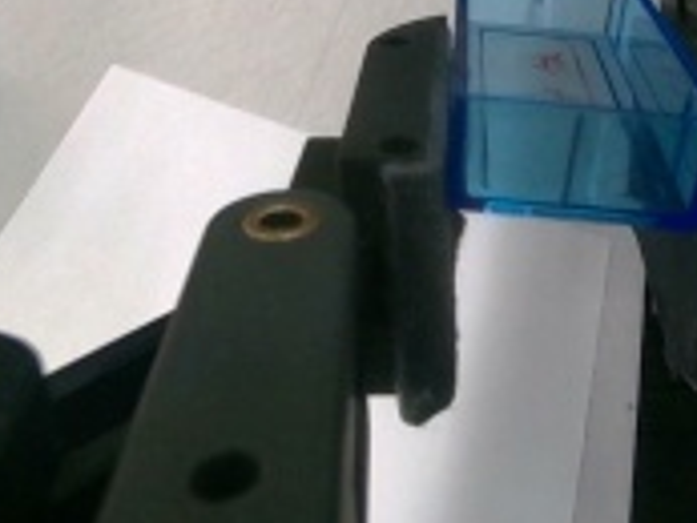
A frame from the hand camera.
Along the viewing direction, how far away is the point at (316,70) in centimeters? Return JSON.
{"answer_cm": 26.0}
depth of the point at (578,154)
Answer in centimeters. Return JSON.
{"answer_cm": 8.9}
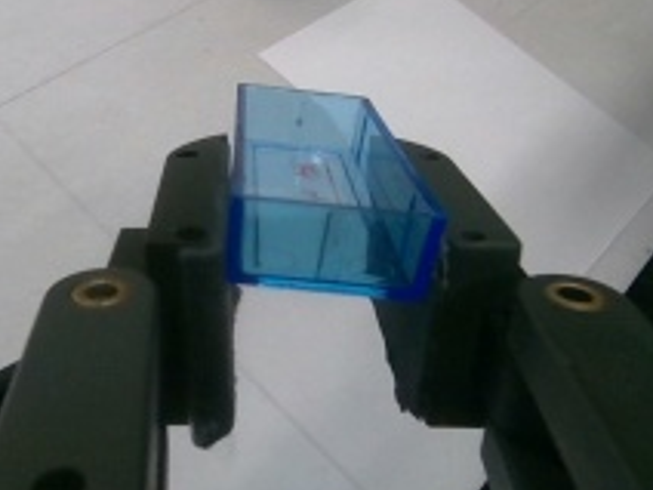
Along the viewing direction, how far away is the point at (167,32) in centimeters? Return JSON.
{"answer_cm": 26.2}
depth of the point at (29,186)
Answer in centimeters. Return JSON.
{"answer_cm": 20.9}
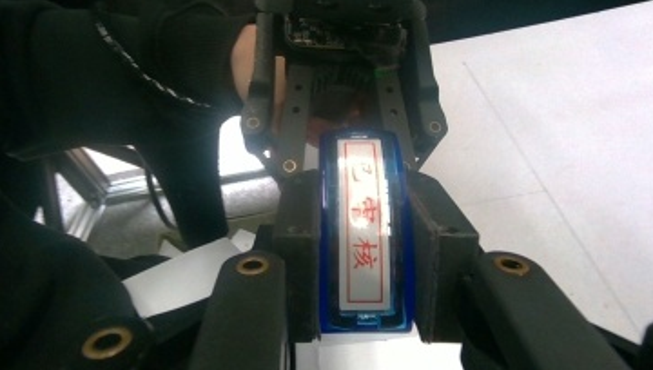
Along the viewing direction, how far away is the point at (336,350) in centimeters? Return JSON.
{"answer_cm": 24.9}
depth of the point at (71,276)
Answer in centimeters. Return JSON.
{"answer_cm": 29.7}
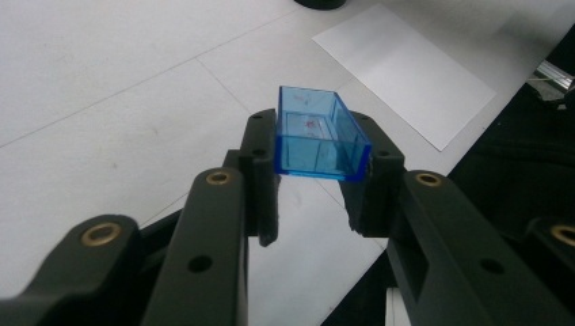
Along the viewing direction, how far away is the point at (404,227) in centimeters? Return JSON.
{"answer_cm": 8.2}
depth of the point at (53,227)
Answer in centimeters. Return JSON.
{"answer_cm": 15.8}
